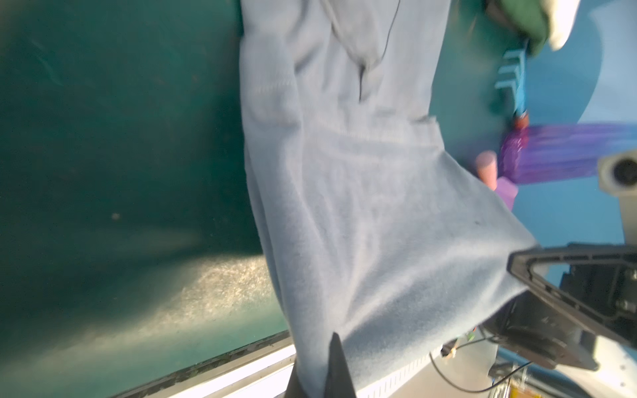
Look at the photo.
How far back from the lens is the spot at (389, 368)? Somewhere near 111 millimetres.
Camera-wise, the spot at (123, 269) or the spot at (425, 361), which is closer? The spot at (123, 269) sits closer.
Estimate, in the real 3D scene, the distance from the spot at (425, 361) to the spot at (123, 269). Looks like 397 millimetres.
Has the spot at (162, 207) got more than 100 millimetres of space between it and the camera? Yes
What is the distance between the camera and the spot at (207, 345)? 152 millimetres from the camera.
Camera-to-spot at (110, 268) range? Estimated at 118 millimetres.
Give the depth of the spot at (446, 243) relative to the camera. I'd say 166 millimetres.
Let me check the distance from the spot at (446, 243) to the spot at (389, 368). About 96 millimetres, straight-line.
